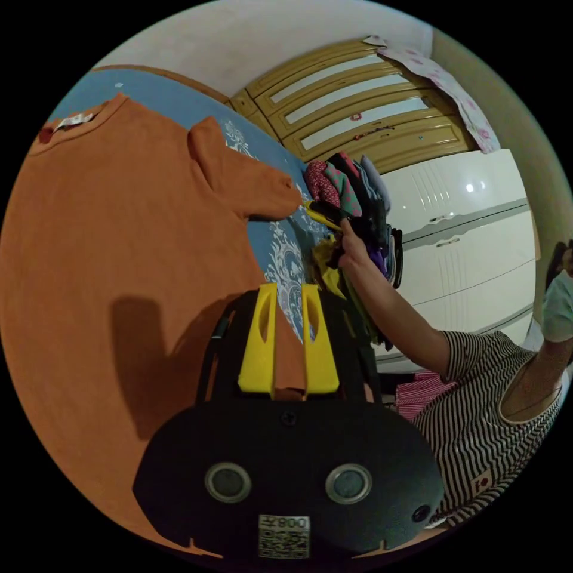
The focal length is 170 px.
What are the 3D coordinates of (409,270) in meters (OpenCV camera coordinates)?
(1.334, -0.233, 1.578)

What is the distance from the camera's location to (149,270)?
195 millimetres

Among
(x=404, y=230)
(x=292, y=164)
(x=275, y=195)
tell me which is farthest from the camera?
(x=404, y=230)

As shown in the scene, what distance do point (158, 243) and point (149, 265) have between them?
4.2cm

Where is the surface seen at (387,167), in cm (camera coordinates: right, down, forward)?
(108.4, -135.8, 136.3)

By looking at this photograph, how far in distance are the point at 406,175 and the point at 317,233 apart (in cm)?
146.8

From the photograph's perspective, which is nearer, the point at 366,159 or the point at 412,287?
the point at 366,159

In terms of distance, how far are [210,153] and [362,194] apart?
112.4cm

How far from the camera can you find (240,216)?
37.9 centimetres

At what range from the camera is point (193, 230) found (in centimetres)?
27.3

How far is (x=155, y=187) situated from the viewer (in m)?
0.211

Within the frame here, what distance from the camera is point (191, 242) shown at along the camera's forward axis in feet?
0.873

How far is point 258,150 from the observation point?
0.604 metres

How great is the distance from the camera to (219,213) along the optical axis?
1.077ft

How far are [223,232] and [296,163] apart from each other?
3.878 ft

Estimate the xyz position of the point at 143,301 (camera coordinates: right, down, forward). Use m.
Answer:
(-0.198, 0.014, 0.180)

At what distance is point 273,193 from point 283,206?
54mm

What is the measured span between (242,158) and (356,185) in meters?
0.995

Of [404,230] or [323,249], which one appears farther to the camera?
[404,230]

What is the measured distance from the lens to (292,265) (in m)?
0.550

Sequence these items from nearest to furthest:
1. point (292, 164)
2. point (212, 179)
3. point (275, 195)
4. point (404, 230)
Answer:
point (212, 179) < point (275, 195) < point (292, 164) < point (404, 230)

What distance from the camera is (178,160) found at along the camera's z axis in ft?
0.834

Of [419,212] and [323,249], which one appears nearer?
[323,249]
